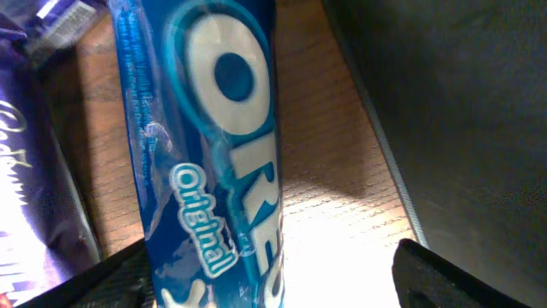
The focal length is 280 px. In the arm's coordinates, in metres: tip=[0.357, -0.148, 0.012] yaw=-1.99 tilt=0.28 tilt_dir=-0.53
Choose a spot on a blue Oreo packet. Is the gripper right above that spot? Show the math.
Blue Oreo packet: pixel (194, 44)
Going straight down, the gripper lands at: (272, 252)
Gap right in the picture: about -0.018 m
Gap up in the picture: about 0.063 m
Picture right, in the arm's axes = (cos(yaw), sin(yaw)) = (cos(-1.99), sin(-1.99)) = (-0.407, -0.913)
Picture up, in the arm's axes = (-sin(yaw), cos(yaw)) = (0.913, -0.407)
Move = gap right * picture right + gap up * picture up = -0.018 * (-0.407, -0.913) + 0.063 * (0.913, -0.407) = (0.065, -0.009) m
Target = tip + move = (0.357, -0.148) + (0.065, -0.009) = (0.422, -0.157) m
Distance to move = sqrt(0.065^2 + (-0.009)^2) = 0.066 m
Lined up (within 0.02 m)? 0.066 >= 0.02, so no
